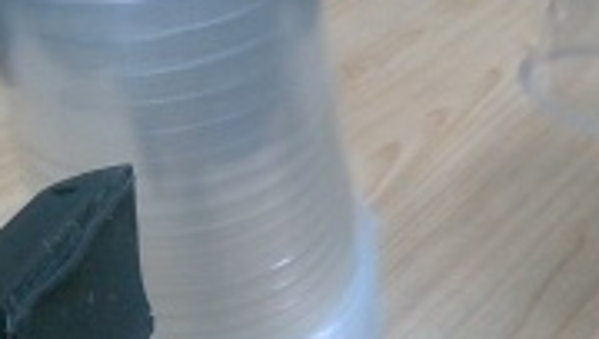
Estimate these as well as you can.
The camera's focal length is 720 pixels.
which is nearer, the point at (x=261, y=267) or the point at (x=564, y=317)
The point at (x=261, y=267) is closest.

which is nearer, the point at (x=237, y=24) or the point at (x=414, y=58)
The point at (x=237, y=24) is closest.

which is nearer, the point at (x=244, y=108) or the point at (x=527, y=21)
The point at (x=244, y=108) is closest.

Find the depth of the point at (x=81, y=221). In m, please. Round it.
Looks like 0.08 meters.

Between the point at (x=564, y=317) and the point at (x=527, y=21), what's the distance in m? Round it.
Approximately 0.22 meters.

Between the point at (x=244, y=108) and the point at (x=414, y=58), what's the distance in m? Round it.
Estimated: 0.30 meters.

